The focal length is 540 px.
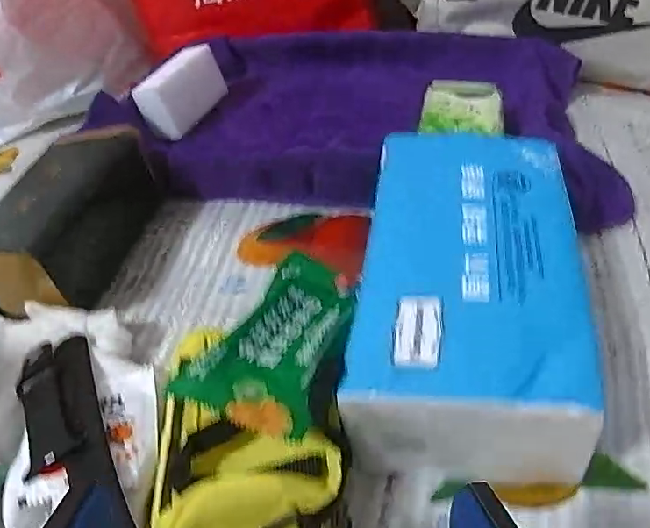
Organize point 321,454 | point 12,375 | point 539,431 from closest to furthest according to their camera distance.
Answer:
1. point 539,431
2. point 321,454
3. point 12,375

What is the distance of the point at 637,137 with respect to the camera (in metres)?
0.346

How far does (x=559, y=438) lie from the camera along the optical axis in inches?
6.17

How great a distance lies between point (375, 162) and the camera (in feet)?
0.968

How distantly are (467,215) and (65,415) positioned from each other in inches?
7.38

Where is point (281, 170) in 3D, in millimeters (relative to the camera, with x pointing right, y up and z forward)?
(-25, 56, 319)

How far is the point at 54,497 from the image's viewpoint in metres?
0.178

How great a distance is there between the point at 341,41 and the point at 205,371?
367 mm

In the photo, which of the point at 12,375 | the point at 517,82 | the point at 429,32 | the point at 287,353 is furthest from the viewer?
the point at 429,32

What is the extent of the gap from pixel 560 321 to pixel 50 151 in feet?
1.058

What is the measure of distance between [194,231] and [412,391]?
213 millimetres

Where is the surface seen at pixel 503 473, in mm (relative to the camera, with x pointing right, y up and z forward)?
(67, -74, 179)

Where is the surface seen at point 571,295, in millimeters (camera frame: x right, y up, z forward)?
(86, -8, 175)

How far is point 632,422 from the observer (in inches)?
7.62

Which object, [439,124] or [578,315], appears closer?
[578,315]

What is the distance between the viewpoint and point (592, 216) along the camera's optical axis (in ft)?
0.904

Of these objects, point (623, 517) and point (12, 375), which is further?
point (12, 375)

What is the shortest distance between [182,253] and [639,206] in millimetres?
281

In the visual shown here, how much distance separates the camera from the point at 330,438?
0.177 m

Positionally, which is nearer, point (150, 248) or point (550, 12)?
point (150, 248)

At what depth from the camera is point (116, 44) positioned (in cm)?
50.7

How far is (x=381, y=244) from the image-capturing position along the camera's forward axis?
21.1 cm

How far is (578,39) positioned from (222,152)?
11.96 inches
